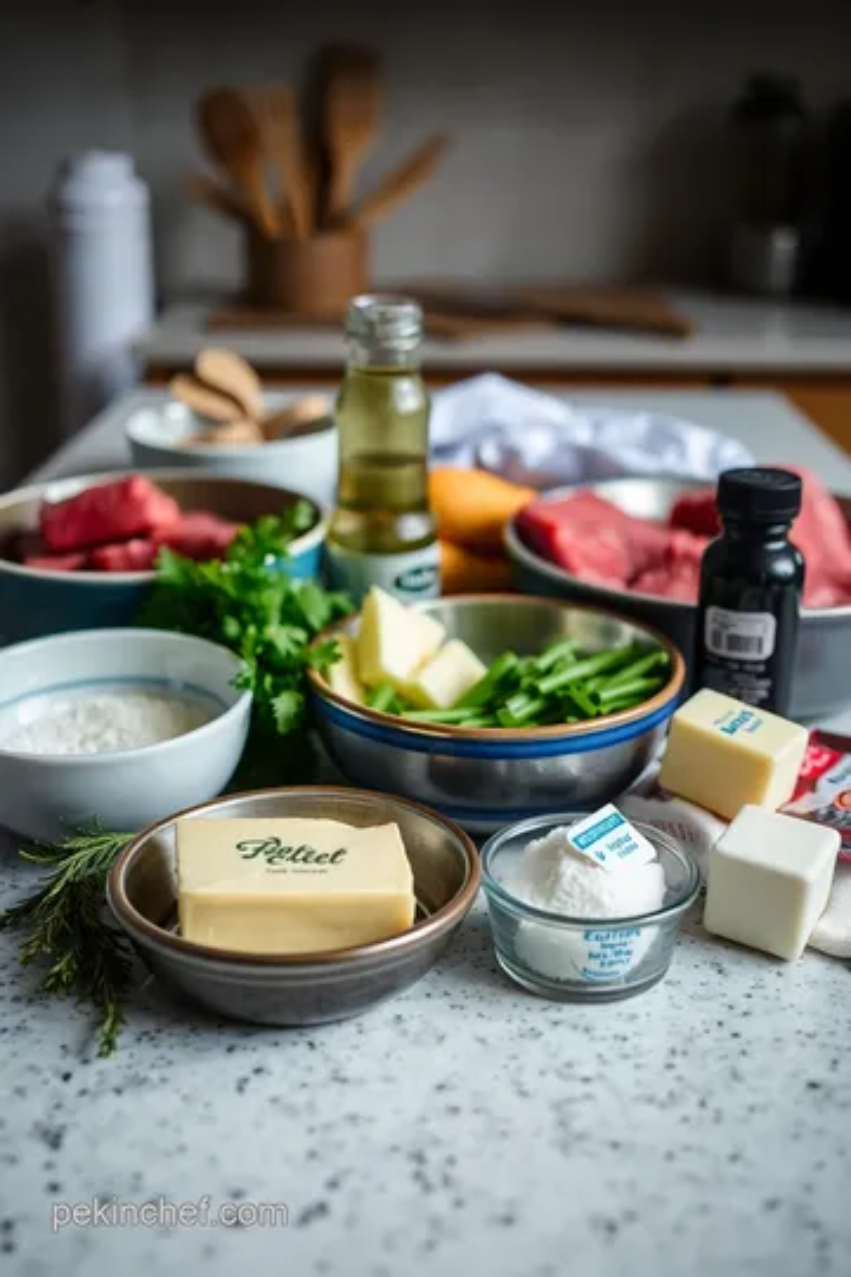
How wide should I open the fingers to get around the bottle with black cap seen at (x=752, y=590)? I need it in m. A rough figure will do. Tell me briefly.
I'd estimate 0.05 meters.

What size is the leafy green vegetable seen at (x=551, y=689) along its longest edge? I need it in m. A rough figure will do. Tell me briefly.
0.14 meters.

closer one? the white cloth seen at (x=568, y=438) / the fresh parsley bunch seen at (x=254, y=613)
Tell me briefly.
The fresh parsley bunch is in front.

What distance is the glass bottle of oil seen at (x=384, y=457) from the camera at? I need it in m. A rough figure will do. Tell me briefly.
1.21 meters, roughly.

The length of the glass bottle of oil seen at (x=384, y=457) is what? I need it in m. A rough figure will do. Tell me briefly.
My estimate is 0.16 meters.

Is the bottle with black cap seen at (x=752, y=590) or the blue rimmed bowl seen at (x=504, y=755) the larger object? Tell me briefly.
It's the blue rimmed bowl.

